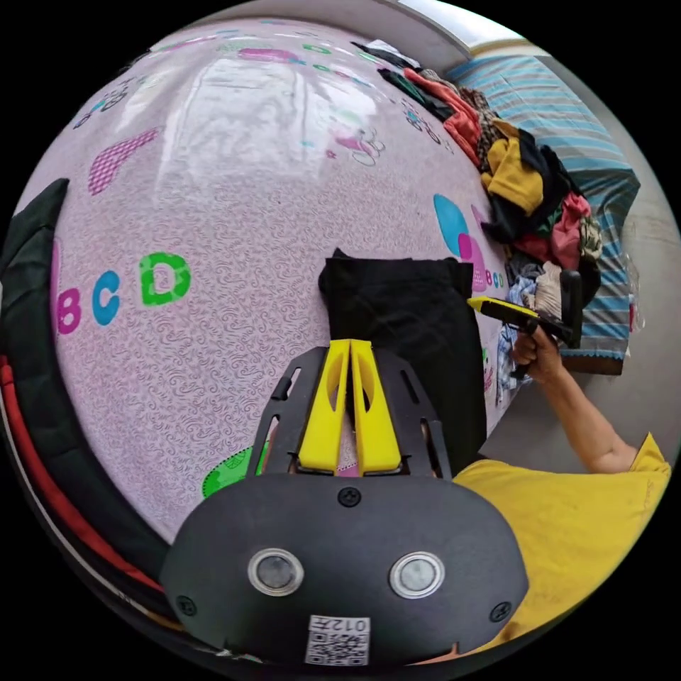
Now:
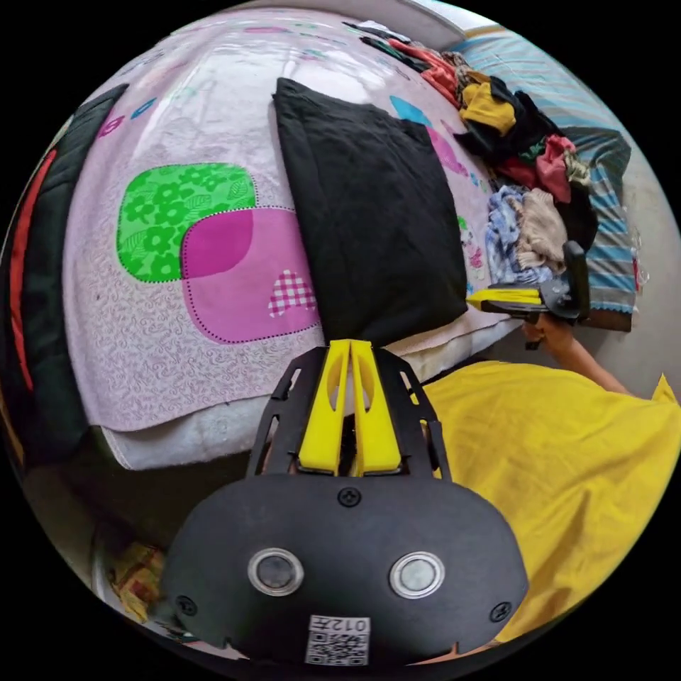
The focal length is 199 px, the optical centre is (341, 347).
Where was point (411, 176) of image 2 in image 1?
[454, 358]
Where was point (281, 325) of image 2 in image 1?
hidden
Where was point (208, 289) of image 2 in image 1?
hidden
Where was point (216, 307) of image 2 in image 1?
hidden
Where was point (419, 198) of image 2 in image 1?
[458, 380]
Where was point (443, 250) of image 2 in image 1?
[466, 415]
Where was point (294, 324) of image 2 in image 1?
hidden
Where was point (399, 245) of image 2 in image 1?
hidden
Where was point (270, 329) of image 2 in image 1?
hidden
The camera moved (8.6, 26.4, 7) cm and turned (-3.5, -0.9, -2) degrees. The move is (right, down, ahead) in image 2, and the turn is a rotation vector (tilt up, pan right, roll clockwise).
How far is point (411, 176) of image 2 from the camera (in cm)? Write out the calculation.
Same point in image 1: (454, 358)
Lens distortion: too large to triangulate
Estimated depth ≈ 22.4 cm
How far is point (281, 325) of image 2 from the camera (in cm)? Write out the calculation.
Same point in image 1: hidden, so can't triangulate
Estimated depth ≈ 18.3 cm
